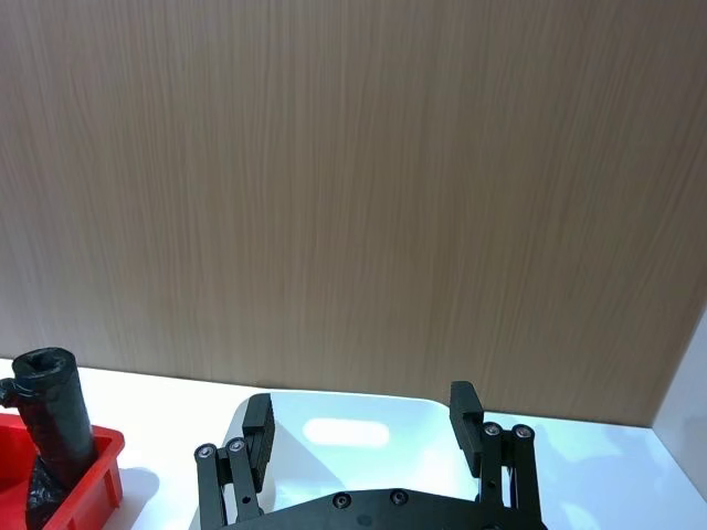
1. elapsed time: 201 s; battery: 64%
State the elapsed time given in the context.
201 s
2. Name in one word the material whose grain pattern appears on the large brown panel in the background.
Wood
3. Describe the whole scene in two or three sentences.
A black two-jawed gripper reaches in from the bottom edge over a white surface, with a shiny white tray-like object between its jaws. At the lower left, a rolled black plastic item stands in a red container. A brown wood-grain panel fills the background.
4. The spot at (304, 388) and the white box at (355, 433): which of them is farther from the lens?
the spot at (304, 388)
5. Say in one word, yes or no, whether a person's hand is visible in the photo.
No
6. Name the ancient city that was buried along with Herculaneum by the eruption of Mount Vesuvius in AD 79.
Pompeii
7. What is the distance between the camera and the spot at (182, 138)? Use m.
0.445 m
